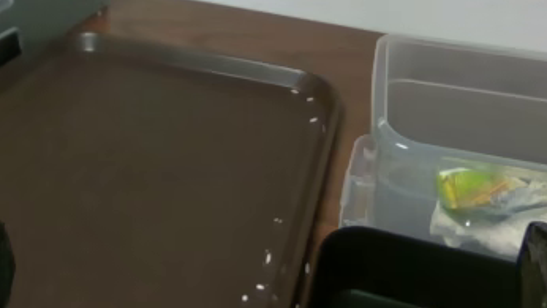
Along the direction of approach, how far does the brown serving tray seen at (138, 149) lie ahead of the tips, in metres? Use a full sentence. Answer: Moving straight along its axis, the tool tip reaches the level of the brown serving tray seen at (138, 149) after 0.261 metres.
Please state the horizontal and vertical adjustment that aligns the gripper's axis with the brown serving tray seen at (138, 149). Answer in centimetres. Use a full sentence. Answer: To center the brown serving tray seen at (138, 149) on the tool axis, the gripper moves 9.3 centimetres to the left and 14.0 centimetres down.
